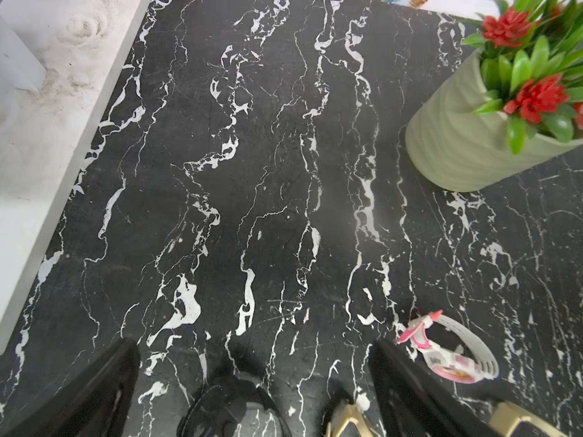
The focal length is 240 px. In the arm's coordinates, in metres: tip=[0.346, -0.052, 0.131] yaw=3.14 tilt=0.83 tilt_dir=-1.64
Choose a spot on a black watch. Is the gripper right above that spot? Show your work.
Black watch: at (234, 409)
Going straight down, the gripper lands at: (245, 329)
Error right in the image: about -0.008 m
Error up in the image: about -0.040 m
Image right, in the arm's axes = (cos(yaw), sin(yaw)) = (cos(3.14), sin(3.14)) = (-1.000, 0.002)
Image up, in the arm's axes = (-sin(yaw), cos(yaw)) = (-0.002, -1.000)
Move = error right * image right + error up * image up = -0.008 * (-1.000, 0.002) + (-0.040) * (-0.002, -1.000) = (0.008, 0.040) m
Goal = tip + move = (0.346, -0.052) + (0.008, 0.040) = (0.354, -0.012) m
Length of the move = sqrt(0.008^2 + 0.040^2) = 0.041 m
Lined up (within 0.02 m)? 0.041 >= 0.02, so no
